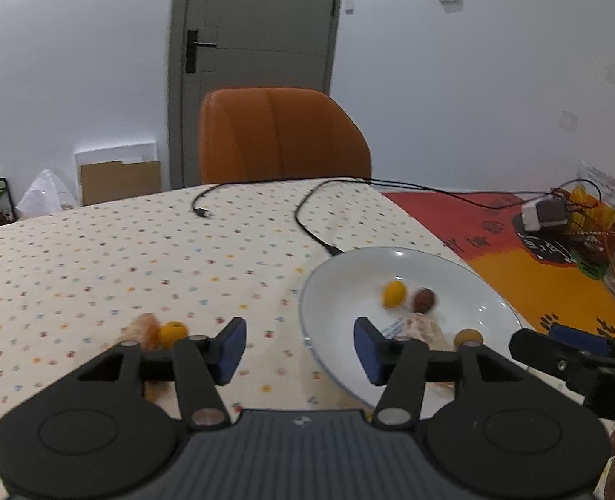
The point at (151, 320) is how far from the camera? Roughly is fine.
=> I'd say 23 cm.
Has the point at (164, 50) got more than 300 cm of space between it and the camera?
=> No
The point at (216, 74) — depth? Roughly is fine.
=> About 137 cm.
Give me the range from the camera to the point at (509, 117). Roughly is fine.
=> The depth is 73 cm.
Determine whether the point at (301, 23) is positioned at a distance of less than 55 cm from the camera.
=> No
